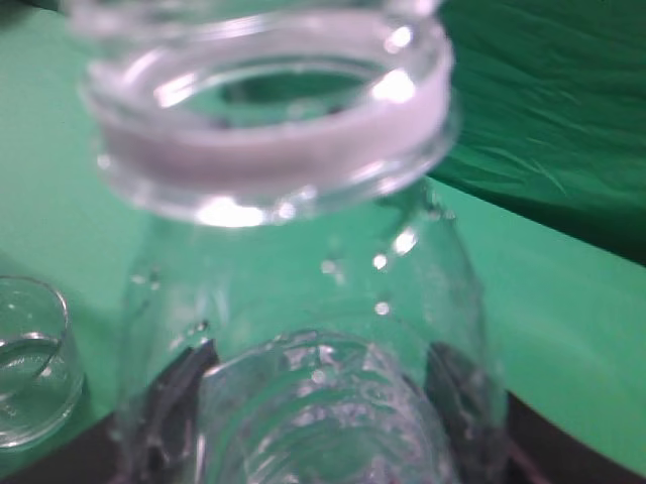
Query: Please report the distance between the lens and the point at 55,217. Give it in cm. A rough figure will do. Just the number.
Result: 44
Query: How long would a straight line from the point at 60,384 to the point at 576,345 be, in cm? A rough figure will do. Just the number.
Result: 39
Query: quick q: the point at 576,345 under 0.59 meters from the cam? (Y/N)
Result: Y
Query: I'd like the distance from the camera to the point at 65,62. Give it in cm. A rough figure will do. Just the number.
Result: 61
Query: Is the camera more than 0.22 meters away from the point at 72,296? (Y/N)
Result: Y
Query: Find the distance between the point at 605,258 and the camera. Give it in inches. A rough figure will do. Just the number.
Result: 19
